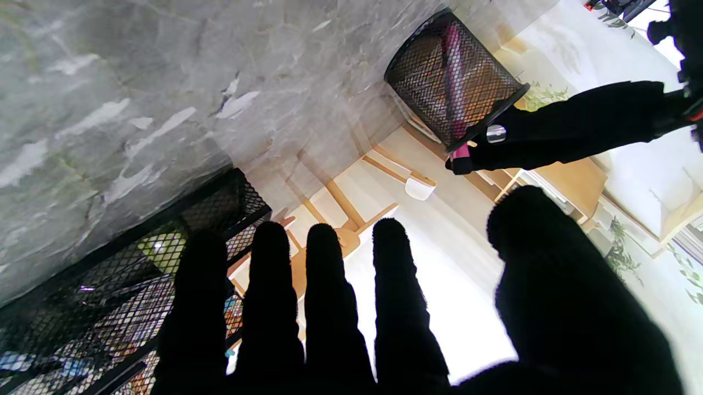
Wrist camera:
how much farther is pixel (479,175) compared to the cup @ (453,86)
Around 11.1 inches deeper.
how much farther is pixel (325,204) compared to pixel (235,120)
Around 14.1 inches deeper.
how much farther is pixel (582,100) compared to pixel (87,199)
Around 4.7 inches deeper.
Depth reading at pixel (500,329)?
Approximately 17.8 inches.
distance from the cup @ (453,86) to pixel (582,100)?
roughly 4.3 inches
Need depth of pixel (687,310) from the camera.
20.1 inches.
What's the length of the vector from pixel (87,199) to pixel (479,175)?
Approximately 21.9 inches.
